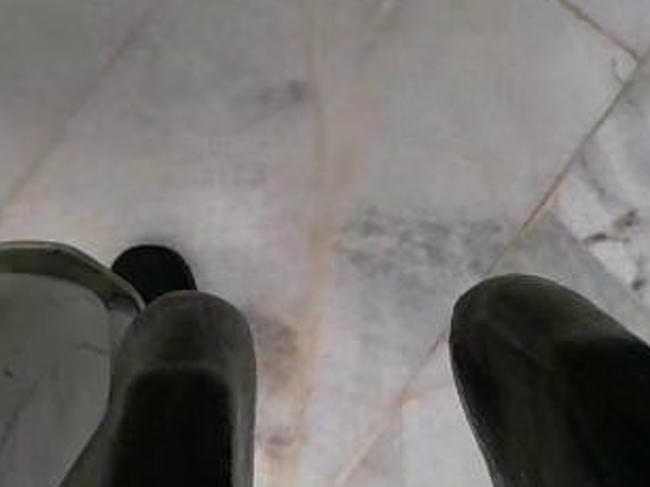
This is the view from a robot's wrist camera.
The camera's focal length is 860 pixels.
### How far is pixel 240,94 located from pixel 34,17?
A. 0.156m B. 0.048m C. 0.026m D. 0.086m
A. 0.156m

### Tell me the distance between the camera and pixel 34,17.
A. 0.279m B. 0.610m
B. 0.610m

### Is pixel 60,79 more than 0.3m from where the picture was taken?
A. Yes B. No
A. Yes

### If you measured straight from pixel 405,151 to pixel 77,142 with a ruler, what would you get?
A. 0.123m B. 0.063m C. 0.468m D. 0.240m
D. 0.240m

### Range to pixel 77,142?
A. 2.781m B. 1.306m C. 0.613m D. 5.921m
C. 0.613m

